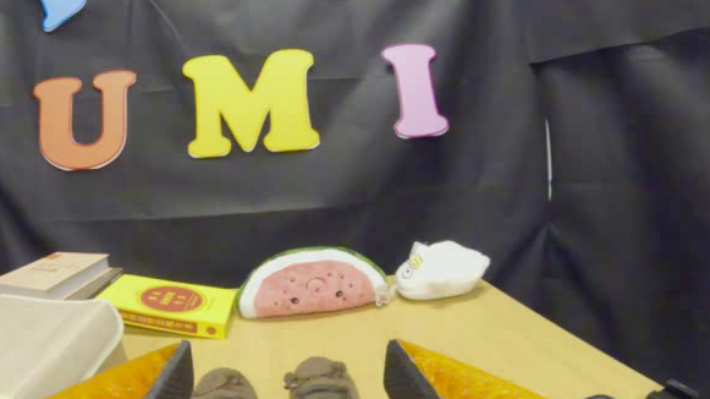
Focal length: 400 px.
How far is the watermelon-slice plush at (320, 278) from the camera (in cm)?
80.0
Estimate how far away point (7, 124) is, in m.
1.01
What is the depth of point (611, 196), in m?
0.81
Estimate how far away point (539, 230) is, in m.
1.07
